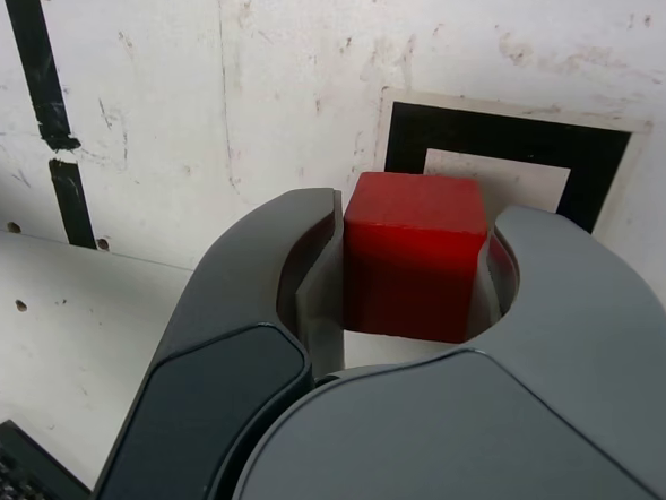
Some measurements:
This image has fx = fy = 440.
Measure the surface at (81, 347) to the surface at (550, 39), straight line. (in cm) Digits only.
34.0
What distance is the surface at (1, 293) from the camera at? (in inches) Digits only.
12.1
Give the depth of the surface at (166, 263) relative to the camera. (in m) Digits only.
0.261
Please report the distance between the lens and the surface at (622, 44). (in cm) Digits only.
16.3
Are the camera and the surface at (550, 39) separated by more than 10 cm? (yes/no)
yes
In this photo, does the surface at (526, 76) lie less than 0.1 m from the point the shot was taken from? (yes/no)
no
